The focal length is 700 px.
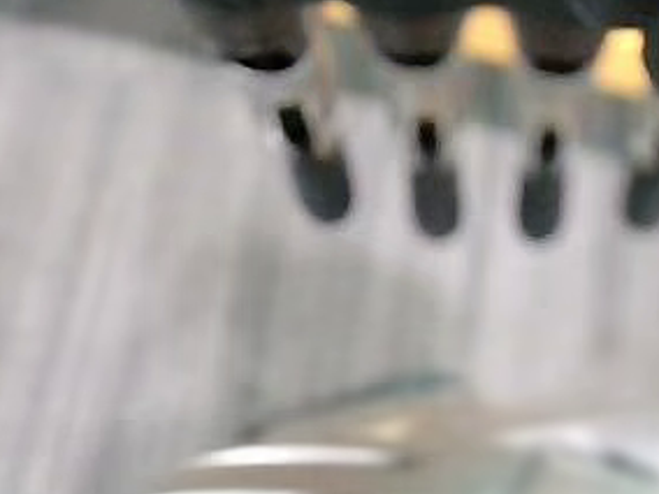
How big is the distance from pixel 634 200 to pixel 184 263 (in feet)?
1.609

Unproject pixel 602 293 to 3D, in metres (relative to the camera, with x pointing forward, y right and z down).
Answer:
(0.582, 0.234, 0.038)

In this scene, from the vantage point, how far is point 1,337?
586mm

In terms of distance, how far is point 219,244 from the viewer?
0.602 meters

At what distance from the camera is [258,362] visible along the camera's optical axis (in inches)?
22.45

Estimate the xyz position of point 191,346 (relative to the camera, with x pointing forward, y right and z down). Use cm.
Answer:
(57.6, -10.7, 8.1)

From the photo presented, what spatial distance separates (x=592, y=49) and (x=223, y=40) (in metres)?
0.058

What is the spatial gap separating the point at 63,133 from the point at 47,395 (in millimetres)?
211

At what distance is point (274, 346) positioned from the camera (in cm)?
57.4

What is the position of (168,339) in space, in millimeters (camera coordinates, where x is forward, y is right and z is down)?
(579, -124, 75)

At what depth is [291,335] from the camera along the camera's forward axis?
0.577 m

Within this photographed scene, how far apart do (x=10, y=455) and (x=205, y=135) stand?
0.290m

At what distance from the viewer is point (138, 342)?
579 mm

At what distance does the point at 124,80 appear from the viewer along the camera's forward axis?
2.126ft

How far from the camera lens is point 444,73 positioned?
13.4cm

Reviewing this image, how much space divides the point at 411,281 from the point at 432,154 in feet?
1.415

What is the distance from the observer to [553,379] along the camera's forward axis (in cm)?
56.0
